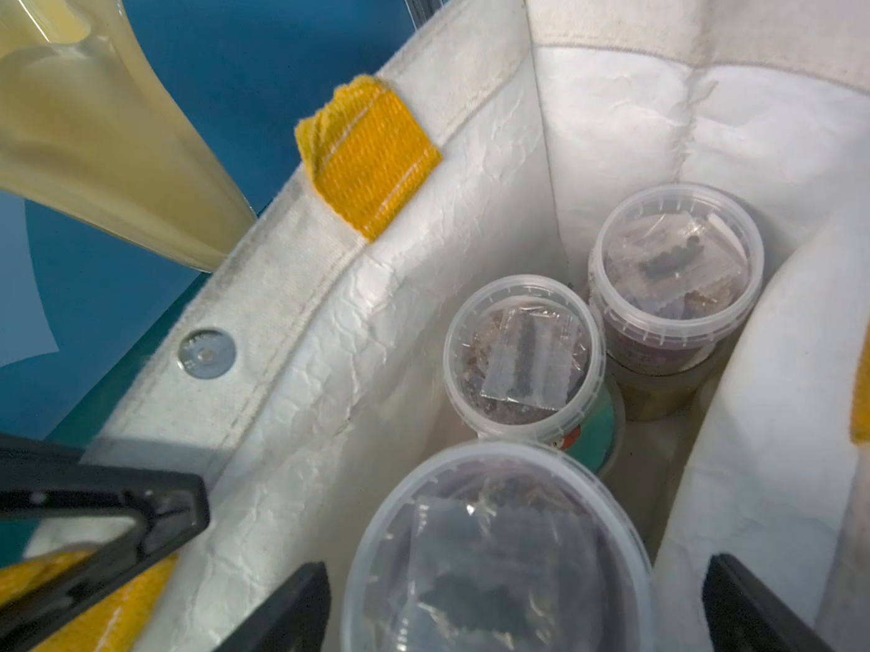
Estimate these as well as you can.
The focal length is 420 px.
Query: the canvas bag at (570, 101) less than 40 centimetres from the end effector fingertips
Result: yes
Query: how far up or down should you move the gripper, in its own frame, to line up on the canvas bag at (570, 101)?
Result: up by 9.9 centimetres
